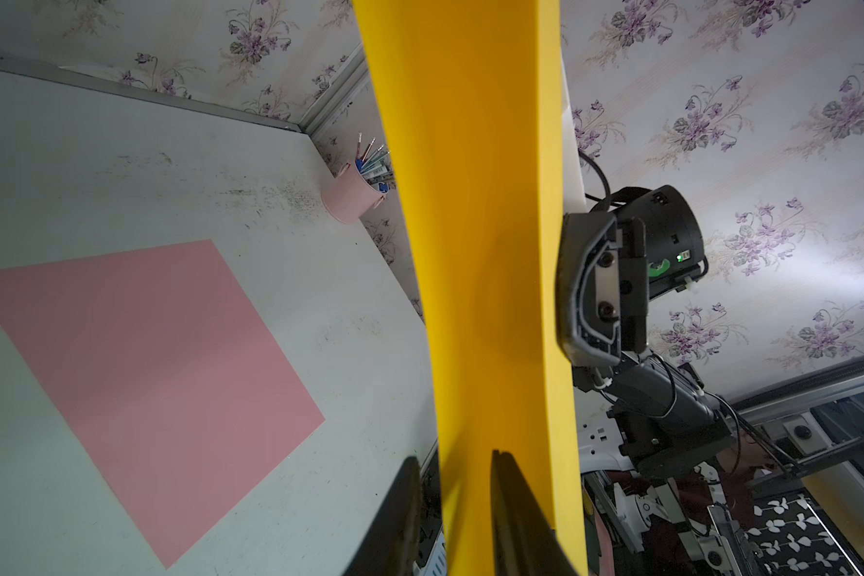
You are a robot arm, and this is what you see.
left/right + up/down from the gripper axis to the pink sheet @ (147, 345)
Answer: 345 mm left; 131 mm down
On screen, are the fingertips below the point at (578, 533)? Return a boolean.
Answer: false
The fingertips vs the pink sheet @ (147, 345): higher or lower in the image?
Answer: lower
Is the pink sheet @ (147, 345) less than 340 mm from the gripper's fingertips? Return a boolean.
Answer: false
